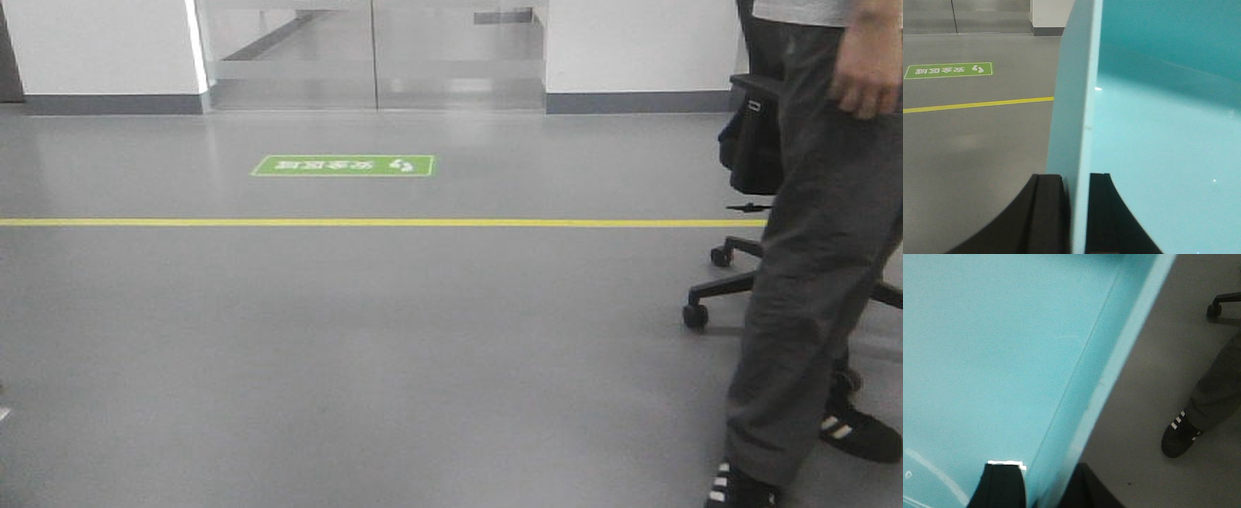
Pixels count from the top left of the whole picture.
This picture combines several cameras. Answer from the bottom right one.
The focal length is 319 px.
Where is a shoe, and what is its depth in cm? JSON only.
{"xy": [1179, 436], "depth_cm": 117.4}
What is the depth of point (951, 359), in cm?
18.2
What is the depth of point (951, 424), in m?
0.19
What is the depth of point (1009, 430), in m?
0.19
